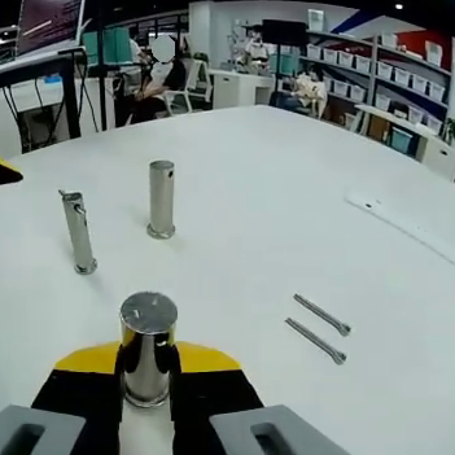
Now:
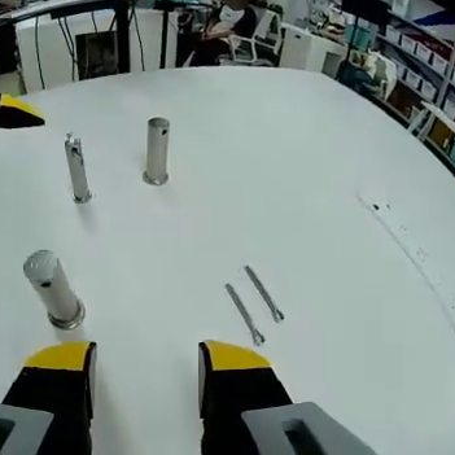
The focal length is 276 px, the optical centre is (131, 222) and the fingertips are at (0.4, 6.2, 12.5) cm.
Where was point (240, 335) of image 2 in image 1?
[319, 360]
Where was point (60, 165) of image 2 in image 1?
[49, 235]
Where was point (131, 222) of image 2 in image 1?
[155, 281]
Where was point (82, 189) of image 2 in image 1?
[86, 258]
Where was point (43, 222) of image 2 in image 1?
[46, 298]
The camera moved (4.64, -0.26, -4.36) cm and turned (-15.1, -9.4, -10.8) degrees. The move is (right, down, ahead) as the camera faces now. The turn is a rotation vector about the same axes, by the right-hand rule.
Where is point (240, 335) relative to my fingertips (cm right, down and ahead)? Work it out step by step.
In image 1: (319, 360)
Lens distortion: too large to triangulate
Estimated depth ≈ 17.0 cm
Right of the camera ≈ 7.6 cm
Down from the camera ≈ 7.9 cm
Offset = (right, down, depth) − fingertips = (7.6, 7.9, 17.0) − (0.4, 6.2, 12.5) = (7.2, 1.7, 4.5) cm
If I closed now, would that point be between the fingertips? no
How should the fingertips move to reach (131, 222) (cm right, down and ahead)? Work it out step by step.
In image 1: (155, 281)
Lens distortion: small
Corrected for the turn = (155, 281) rotated by (15.1, 9.4, 10.8) degrees = (196, 216)
Parallax in x = 196 − 131 = 65 px
Pixels from centre = 196 − 131 = 65 px
Depth = (focal length × move right − pixels from centre × move ahead) ÷ parallax = (276 × 4.64 − 65 × (-4.36)) ÷ 65 = (1280.64 − (-283.4)) ÷ 65 = 1564.04 ÷ 65 = 24.1 cm
Right of the camera = (x − centre x) × depth ÷ focal length = (131 − 131) × 24.1 ÷ 276 = 0.0 cm
Down from the camera = (y − centre y) × depth ÷ focal length = (222 − 222) × 24.1 ÷ 276 = 0.0 cm
Offset = (right, down, depth) − fingertips = (0.0, 0.0, 24.1) − (0.4, 6.2, 12.5) = (-0.4, -6.2, 11.6) cm
If I closed now, would that point be between the fingertips? no
